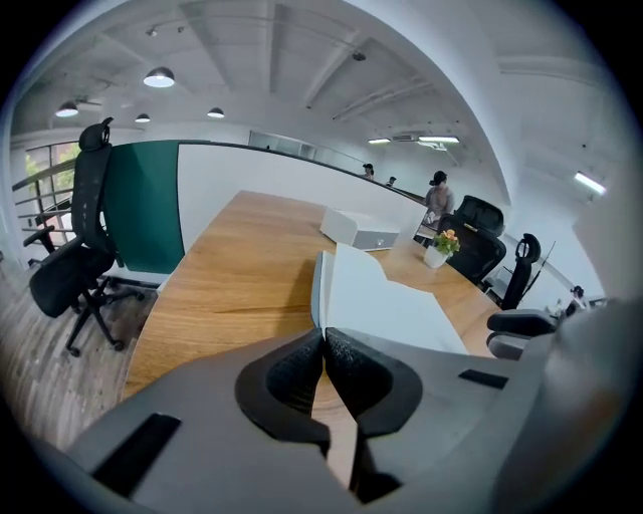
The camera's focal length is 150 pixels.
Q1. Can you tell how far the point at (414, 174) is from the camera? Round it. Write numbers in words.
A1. four hundred three centimetres

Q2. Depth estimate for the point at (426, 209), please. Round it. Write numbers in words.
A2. one hundred sixteen centimetres

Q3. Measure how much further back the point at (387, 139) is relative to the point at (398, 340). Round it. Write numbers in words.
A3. three hundred ninety-nine centimetres

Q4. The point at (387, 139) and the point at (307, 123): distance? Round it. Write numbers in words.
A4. two hundred seventy-two centimetres

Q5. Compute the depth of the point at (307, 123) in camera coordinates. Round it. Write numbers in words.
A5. four hundred ten centimetres

